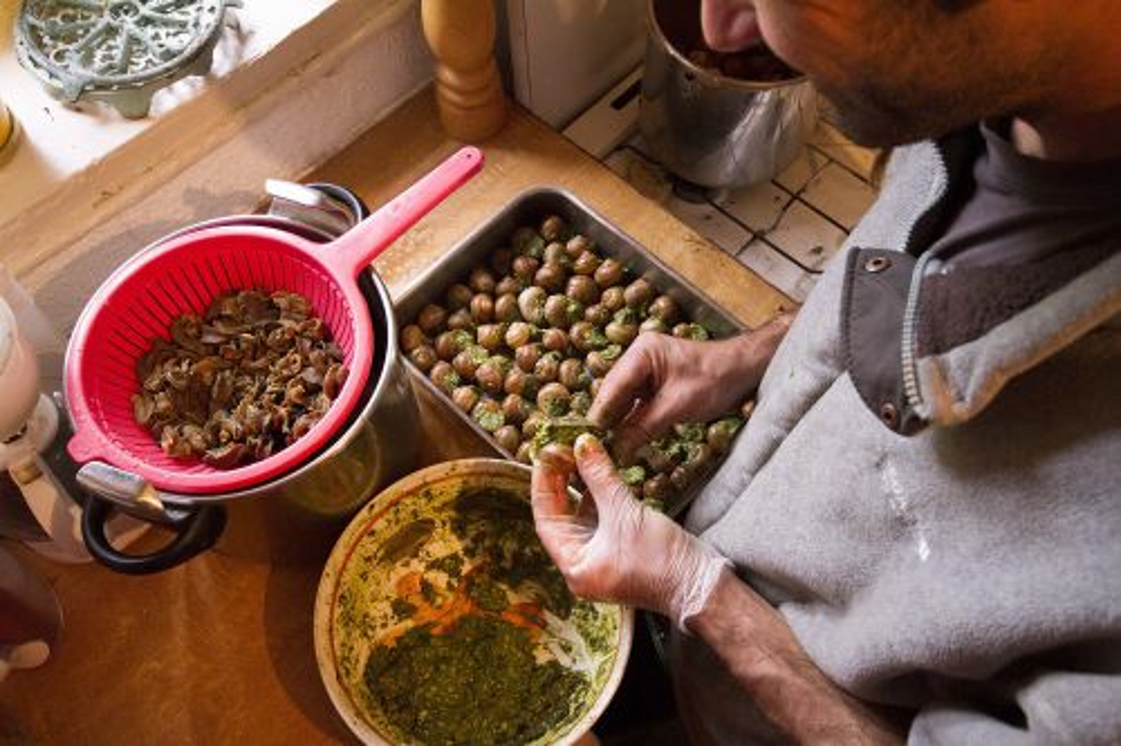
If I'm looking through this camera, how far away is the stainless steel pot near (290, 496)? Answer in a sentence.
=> The depth of the stainless steel pot near (290, 496) is 3.6ft.
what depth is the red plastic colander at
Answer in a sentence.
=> Relative to the camera, the red plastic colander sits at a depth of 3.8ft.
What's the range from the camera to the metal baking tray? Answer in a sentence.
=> The camera depth at the metal baking tray is 4.6ft.
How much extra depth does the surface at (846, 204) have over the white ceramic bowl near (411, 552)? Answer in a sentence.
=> The range offset of the surface at (846, 204) beyond the white ceramic bowl near (411, 552) is 1.2ft.
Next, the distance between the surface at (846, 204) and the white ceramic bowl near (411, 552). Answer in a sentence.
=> As the crow flies, the surface at (846, 204) to the white ceramic bowl near (411, 552) is 2.2ft.
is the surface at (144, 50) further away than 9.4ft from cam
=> Nope
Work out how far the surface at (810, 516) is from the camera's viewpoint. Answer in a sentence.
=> The z-distance from the camera to the surface at (810, 516) is 3.5ft.
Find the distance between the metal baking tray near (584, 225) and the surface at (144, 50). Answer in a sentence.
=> Measured in 3D, the distance from the metal baking tray near (584, 225) to the surface at (144, 50) is 1.4ft.
